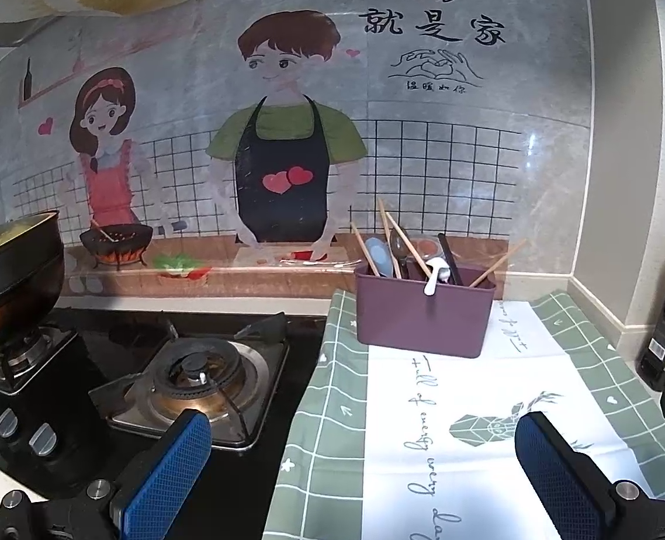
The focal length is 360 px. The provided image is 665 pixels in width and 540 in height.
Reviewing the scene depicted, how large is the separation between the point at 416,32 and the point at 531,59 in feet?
0.64

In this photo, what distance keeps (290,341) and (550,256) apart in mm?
487

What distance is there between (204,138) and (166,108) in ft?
0.34

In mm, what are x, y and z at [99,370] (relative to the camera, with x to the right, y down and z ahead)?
(-358, 141, 449)

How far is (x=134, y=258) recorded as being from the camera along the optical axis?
679 millimetres

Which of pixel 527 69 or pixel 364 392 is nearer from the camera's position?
pixel 364 392

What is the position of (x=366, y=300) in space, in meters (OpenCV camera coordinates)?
(0.045, 0.041, 0.481)

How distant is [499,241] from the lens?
1.921 feet

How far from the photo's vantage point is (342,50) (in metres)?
0.50

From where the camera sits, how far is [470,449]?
0.31 m

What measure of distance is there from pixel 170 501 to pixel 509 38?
26.46 inches

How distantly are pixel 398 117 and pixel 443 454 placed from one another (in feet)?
1.58

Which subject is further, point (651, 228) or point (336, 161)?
point (336, 161)

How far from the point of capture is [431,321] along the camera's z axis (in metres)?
0.46

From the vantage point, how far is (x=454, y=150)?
1.771ft

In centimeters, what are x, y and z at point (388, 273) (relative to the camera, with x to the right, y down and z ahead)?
(8.2, 0.5, 52.0)

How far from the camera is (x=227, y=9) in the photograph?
1.588 feet

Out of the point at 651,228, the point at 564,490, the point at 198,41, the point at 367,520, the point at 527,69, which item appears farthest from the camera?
the point at 198,41

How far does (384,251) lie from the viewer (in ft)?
1.71

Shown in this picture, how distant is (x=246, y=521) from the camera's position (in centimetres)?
24.6

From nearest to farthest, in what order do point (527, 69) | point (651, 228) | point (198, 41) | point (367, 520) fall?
point (367, 520)
point (651, 228)
point (527, 69)
point (198, 41)

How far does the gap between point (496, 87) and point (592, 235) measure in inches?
12.06
